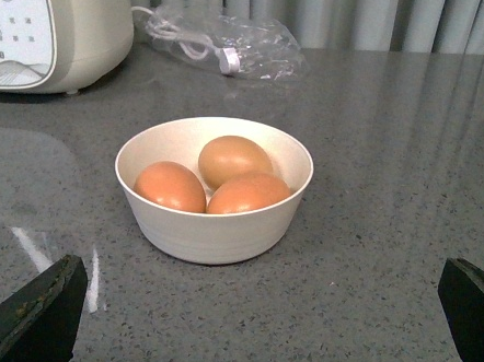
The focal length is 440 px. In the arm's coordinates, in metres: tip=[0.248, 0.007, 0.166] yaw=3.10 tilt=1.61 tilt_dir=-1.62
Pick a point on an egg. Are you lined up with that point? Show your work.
Egg: pixel (166, 183)
Going straight down, the gripper lands: below the image
Error right in the image ≈ -0.040 m
Error up in the image ≈ 0.143 m
Image right, in the arm's axes = (cos(yaw), sin(yaw)) = (cos(3.10), sin(3.10)) = (-0.999, 0.042)
Image up, in the arm's axes = (-sin(yaw), cos(yaw)) = (-0.042, -0.999)
Move = error right · image right + error up · image up = -0.040 · (-0.999, 0.042) + 0.143 · (-0.042, -0.999) = (0.034, -0.145) m
Goal = tip + move = (0.248, 0.007) + (0.034, -0.145) = (0.282, -0.138) m
Length of the move = √(0.034² + (-0.145)²) = 0.149 m
Lined up (within 0.02 m)? 0.149 ≥ 0.02, so no
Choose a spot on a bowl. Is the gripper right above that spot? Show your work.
Bowl: pixel (195, 237)
Going straight down, the gripper lands: below the image
Error right in the image ≈ -0.023 m
Error up in the image ≈ 0.112 m
Image right, in the arm's axes = (cos(yaw), sin(yaw)) = (cos(3.10), sin(3.10)) = (-0.999, 0.042)
Image up, in the arm's axes = (-sin(yaw), cos(yaw)) = (-0.042, -0.999)
Move = error right · image right + error up · image up = -0.023 · (-0.999, 0.042) + 0.112 · (-0.042, -0.999) = (0.018, -0.113) m
Goal = tip + move = (0.248, 0.007) + (0.018, -0.113) = (0.266, -0.106) m
Length of the move = √(0.018² + (-0.113)²) = 0.114 m
Lined up (within 0.02 m)? 0.114 ≥ 0.02, so no
